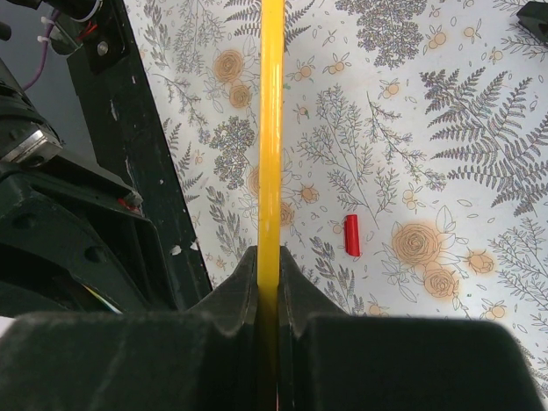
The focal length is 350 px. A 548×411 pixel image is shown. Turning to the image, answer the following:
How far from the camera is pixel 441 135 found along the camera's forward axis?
0.323m

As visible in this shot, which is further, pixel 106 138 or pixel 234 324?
pixel 106 138

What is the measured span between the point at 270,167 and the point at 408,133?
274mm

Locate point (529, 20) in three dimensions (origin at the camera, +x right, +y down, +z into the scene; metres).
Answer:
(0.208, -0.151, 0.282)

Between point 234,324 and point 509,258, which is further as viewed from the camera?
point 509,258

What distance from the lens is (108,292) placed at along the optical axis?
6.20 inches

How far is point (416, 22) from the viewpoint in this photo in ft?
1.090

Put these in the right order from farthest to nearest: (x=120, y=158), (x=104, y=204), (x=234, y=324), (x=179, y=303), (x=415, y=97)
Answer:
1. (x=120, y=158)
2. (x=179, y=303)
3. (x=415, y=97)
4. (x=104, y=204)
5. (x=234, y=324)

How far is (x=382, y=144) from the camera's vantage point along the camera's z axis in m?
0.343

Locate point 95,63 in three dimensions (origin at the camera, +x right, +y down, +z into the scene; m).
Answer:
(-0.256, -0.203, 0.492)

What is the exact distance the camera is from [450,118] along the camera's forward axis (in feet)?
1.049

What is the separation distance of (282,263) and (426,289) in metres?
0.258

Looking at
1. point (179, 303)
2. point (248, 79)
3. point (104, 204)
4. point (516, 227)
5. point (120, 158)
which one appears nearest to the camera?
point (104, 204)

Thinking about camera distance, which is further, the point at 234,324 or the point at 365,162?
the point at 365,162

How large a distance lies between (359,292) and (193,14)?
386mm

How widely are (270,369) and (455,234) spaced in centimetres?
27.9

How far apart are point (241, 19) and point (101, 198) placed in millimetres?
320

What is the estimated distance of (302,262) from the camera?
14.65 inches

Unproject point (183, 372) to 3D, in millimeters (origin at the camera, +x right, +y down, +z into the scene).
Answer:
(-8, 15, 31)

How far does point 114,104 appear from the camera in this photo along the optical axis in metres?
0.480

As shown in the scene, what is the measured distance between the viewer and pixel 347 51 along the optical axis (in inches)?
14.05

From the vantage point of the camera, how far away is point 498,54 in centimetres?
30.6

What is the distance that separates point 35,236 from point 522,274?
13.89 inches
